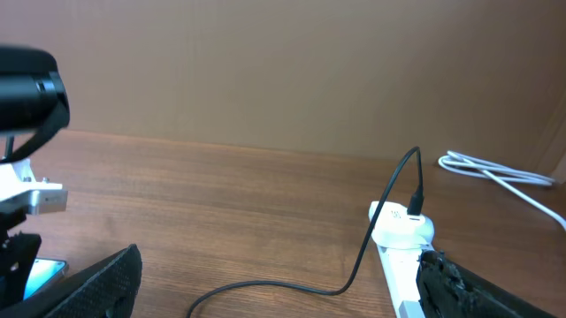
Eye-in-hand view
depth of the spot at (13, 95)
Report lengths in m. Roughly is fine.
0.20 m.
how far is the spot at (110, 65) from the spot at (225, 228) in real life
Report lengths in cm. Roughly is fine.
45 cm.
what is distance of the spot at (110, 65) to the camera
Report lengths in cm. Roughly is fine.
60 cm.
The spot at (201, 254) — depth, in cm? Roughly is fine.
35 cm.
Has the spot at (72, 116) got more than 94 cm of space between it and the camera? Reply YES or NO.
NO.
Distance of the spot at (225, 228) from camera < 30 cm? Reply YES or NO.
NO.
